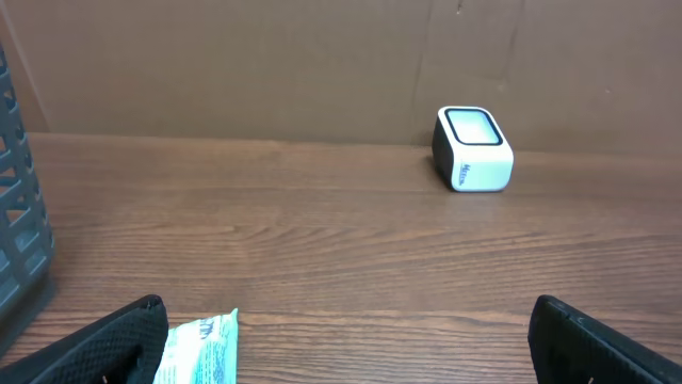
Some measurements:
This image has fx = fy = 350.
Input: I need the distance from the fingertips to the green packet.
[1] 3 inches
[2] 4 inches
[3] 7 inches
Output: [3]
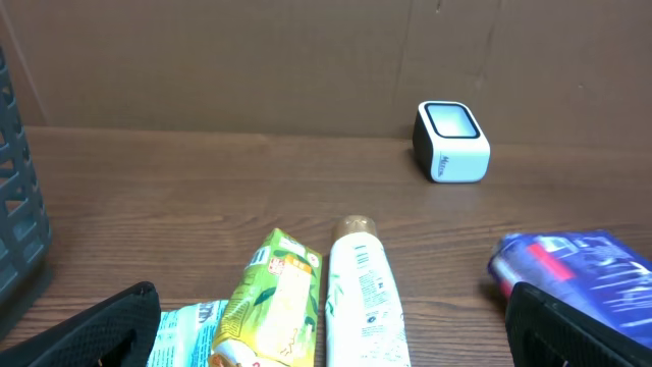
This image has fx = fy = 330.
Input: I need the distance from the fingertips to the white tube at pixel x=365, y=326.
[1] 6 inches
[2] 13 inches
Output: [1]
